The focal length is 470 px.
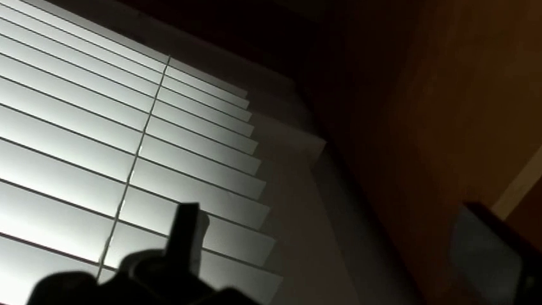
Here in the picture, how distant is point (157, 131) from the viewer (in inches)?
16.92

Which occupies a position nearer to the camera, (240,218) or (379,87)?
(240,218)

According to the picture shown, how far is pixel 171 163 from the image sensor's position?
393mm

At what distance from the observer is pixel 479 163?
0.528 m

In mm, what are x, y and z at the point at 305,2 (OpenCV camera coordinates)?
(76, -339, 1090)

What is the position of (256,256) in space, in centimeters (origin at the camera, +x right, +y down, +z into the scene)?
(-1.1, 7.6, 34.0)

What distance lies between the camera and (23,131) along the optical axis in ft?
1.075

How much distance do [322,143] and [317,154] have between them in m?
0.018

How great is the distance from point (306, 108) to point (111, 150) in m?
0.699

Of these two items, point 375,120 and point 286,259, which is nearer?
point 286,259

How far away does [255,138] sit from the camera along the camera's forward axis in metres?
0.638

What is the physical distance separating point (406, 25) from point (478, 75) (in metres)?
0.221

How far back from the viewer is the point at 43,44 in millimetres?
466

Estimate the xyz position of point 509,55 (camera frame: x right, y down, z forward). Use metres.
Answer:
(0.260, -0.106, 0.541)

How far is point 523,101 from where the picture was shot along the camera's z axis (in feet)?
1.650

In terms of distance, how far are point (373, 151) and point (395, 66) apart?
0.138m

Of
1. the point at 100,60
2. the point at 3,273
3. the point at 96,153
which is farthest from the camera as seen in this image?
the point at 100,60

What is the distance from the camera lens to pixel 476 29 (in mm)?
608

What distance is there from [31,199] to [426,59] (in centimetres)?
56.9

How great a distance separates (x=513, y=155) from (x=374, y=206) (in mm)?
220

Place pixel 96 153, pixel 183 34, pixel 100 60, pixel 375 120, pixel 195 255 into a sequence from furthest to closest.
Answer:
pixel 183 34, pixel 375 120, pixel 100 60, pixel 96 153, pixel 195 255

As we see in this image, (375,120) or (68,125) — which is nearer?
(68,125)

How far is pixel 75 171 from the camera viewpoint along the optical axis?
31.8 centimetres
